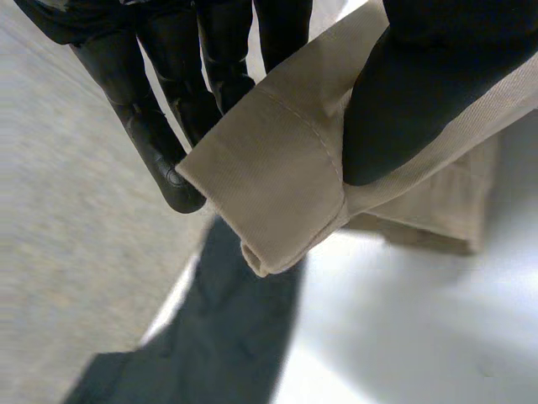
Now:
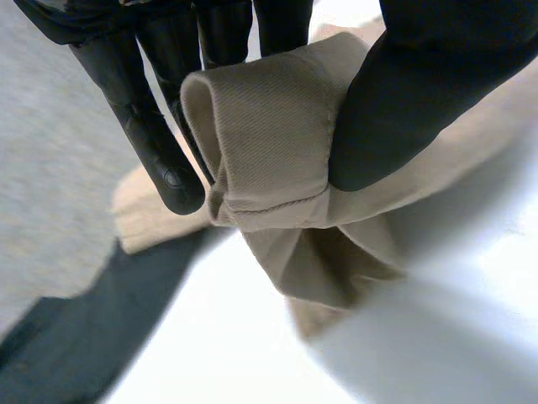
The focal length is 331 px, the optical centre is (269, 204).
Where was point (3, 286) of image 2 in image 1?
[50, 345]
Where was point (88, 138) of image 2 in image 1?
[129, 161]
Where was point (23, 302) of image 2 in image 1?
[73, 362]
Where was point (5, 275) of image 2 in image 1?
[51, 331]
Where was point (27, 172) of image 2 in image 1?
[66, 208]
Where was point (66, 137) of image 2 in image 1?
[105, 163]
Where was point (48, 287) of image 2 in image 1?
[99, 340]
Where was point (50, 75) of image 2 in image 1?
[83, 96]
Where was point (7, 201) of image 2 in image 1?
[47, 243]
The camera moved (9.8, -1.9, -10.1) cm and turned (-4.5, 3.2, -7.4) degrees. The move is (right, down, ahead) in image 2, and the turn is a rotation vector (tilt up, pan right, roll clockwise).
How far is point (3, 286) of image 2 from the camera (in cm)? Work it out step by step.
In image 1: (50, 345)
Lens distortion: small
Without the rotation = (50, 345) rotated by (4.5, -3.2, 7.4) degrees = (14, 290)
Shift in x = 14 - 3 = 11 px
Pixels from centre = 14 - 269 = -255 px
Depth = (focal length × move right - pixels from centre × move ahead) / shift = (331 × 9.8 - (-255) × (-10.1)) / 11 = (3243.8 - 2575.5) / 11 = 668.3 / 11 = 60.8 cm
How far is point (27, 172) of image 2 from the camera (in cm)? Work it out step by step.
In image 1: (66, 208)
Lens distortion: small
Without the rotation = (66, 208) rotated by (4.5, -3.2, 7.4) degrees = (41, 153)
Shift in y = 153 - 172 = -19 px
Pixels from centre = 153 - 204 = -51 px
Depth = (focal length × move down - pixels from centre × move ahead) / shift = (331 × (-1.9) - (-51) × (-10.1)) / (-19) = (-628.9 - 515.1) / (-19) = -1144 / (-19) = 60.2 cm
